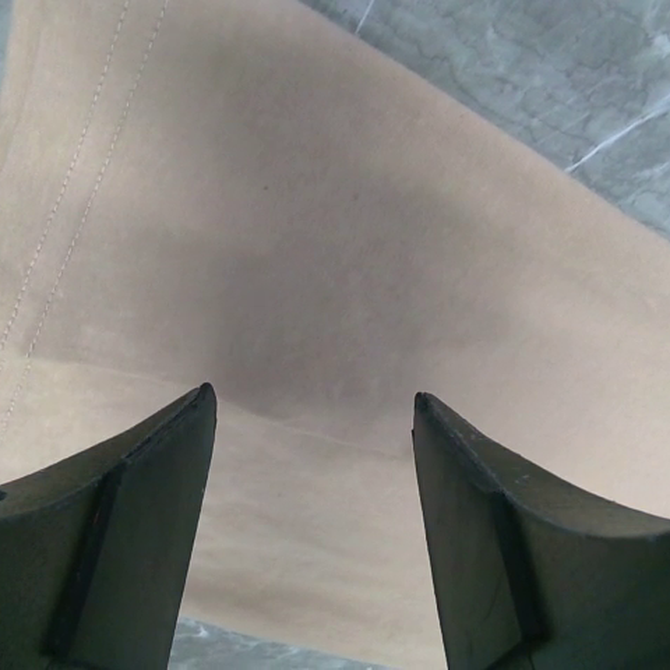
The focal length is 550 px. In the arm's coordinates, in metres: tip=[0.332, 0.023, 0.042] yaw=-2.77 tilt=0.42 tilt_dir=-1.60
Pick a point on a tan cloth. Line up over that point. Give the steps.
Tan cloth: pixel (275, 222)
Going straight down, the gripper lands at: (300, 346)
Offset right in the image ~ -0.006 m
Offset up in the image ~ 0.042 m
Image right, in the arm's axes = (cos(yaw), sin(yaw)) = (cos(-2.77), sin(-2.77)) = (-0.932, -0.363)
Image up, in the arm's axes = (-sin(yaw), cos(yaw)) = (0.363, -0.932)
Move = offset right * image right + offset up * image up = -0.006 * (-0.932, -0.363) + 0.042 * (0.363, -0.932) = (0.021, -0.037) m
Goal = tip + move = (0.332, 0.023) + (0.021, -0.037) = (0.353, -0.014) m
Length of the move = sqrt(0.021**2 + (-0.037)**2) = 0.043 m
Lined up before the move (within 0.02 m)? 0.043 >= 0.02, so no
